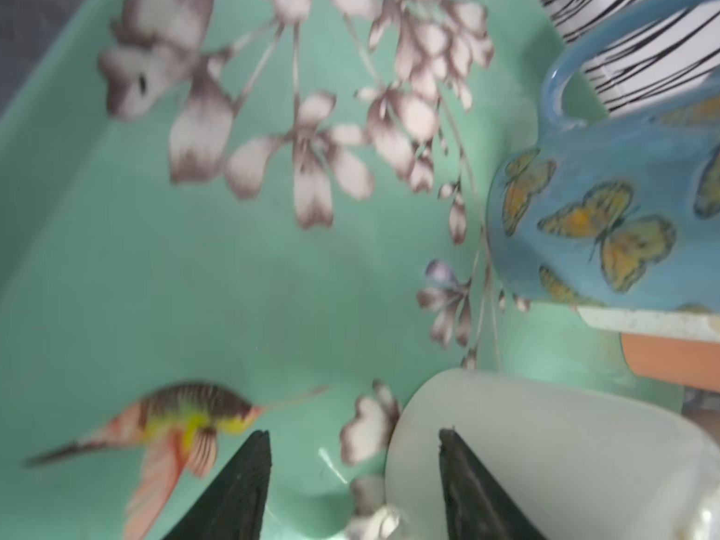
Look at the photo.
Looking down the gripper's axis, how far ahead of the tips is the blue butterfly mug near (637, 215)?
About 4.8 cm along the axis.

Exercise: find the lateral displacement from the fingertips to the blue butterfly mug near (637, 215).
Roughly 10.4 cm to the right.

